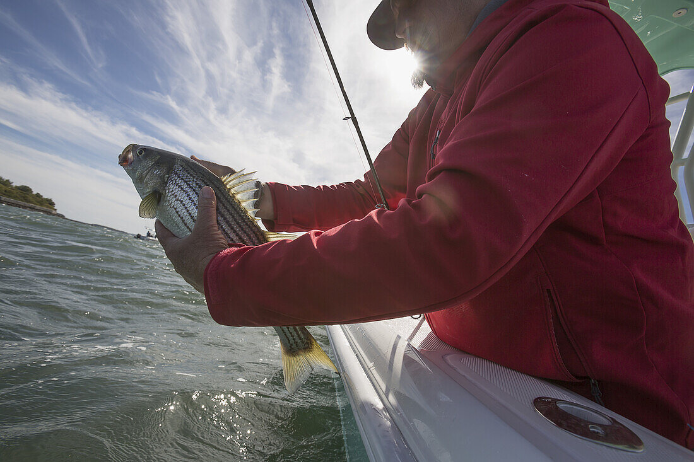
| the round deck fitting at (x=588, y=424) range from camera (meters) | 0.576 |
